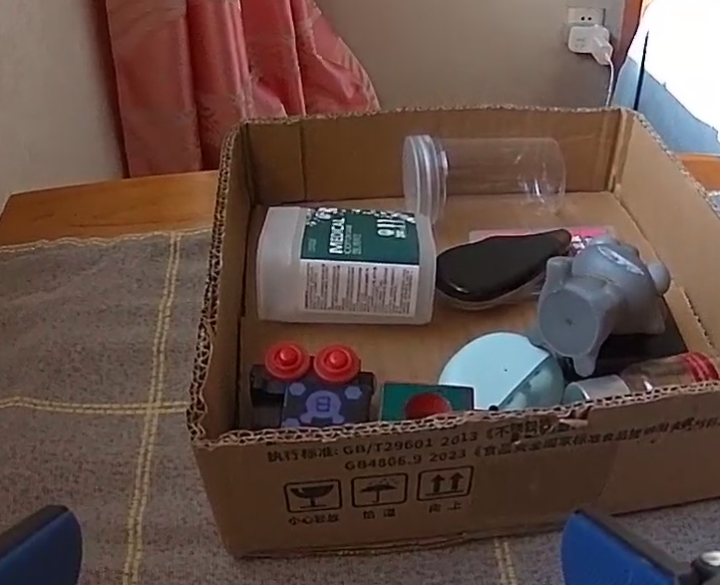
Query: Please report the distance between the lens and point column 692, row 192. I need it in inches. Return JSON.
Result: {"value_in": 14.8}
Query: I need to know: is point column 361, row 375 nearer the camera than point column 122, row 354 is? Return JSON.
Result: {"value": true}
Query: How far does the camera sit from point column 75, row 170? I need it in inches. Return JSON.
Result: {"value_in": 29.5}
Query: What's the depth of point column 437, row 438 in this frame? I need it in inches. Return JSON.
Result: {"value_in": 9.7}
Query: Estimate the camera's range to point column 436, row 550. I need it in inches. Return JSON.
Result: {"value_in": 11.6}
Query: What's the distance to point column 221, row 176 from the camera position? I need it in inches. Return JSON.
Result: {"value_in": 14.9}
